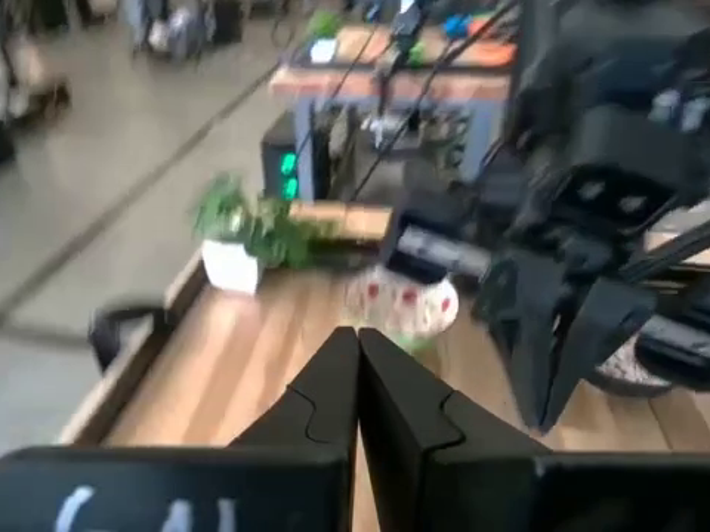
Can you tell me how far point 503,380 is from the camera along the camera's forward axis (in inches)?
19.61

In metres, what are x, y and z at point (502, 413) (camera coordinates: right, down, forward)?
(0.139, 0.140, 0.465)

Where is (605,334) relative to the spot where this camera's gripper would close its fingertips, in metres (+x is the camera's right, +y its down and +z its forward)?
(0.112, 0.011, 0.116)

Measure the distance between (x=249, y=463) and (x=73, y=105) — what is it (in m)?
4.777

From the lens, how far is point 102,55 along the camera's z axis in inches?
196.73

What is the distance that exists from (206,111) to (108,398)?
12.378ft

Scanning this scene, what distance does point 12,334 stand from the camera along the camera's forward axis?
1676 mm

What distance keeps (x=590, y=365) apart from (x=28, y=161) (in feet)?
11.911

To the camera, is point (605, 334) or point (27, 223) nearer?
point (605, 334)

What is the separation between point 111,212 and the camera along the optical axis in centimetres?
244.8

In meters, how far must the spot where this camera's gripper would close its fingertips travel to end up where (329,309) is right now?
0.475

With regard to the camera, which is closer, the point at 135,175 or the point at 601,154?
the point at 601,154

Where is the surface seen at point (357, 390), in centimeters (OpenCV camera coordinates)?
(0.0, 2.0, 7.6)

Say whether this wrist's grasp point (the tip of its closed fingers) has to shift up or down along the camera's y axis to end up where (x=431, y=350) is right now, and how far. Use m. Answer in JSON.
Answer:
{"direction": "down", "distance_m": 0.073}

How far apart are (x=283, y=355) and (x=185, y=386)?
0.106 metres

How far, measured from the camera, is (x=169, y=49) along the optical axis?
4783 millimetres

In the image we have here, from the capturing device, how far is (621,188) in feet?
0.727

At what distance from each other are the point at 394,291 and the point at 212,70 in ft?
16.378

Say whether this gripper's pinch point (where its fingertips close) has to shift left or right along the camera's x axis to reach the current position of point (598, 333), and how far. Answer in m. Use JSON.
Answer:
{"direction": "right", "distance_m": 0.108}

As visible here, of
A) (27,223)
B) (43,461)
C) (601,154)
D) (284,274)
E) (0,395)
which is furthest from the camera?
(27,223)

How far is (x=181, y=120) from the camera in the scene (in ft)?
11.964

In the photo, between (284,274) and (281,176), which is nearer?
(284,274)

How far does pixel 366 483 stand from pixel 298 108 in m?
1.423

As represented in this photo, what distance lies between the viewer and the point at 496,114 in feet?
4.845

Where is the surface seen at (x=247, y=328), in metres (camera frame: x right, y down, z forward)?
(-0.126, 0.073, 0.551)

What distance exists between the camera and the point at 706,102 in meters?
0.222

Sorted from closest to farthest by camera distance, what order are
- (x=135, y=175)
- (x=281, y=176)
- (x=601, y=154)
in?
(x=601, y=154) < (x=281, y=176) < (x=135, y=175)
